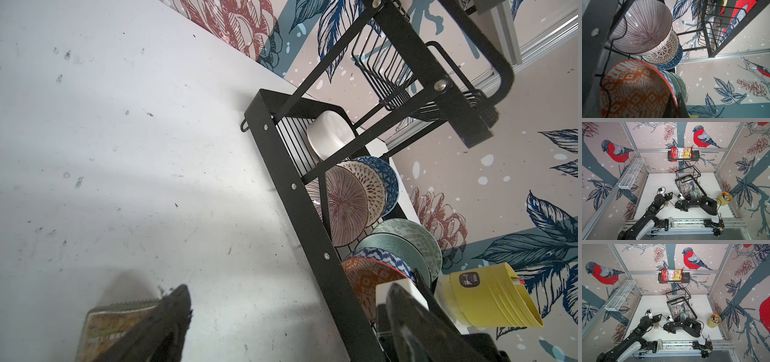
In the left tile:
1. Figure out the distance from the fingertips to the orange-patterned bowl seen at x=366, y=282.
200 millimeters
2. I need to center on the plain white bowl seen at x=328, y=138. Shift left or right?
right
3. The plain white bowl seen at x=328, y=138 — how far ahead of the fingertips along the approach axis?
332 millimeters
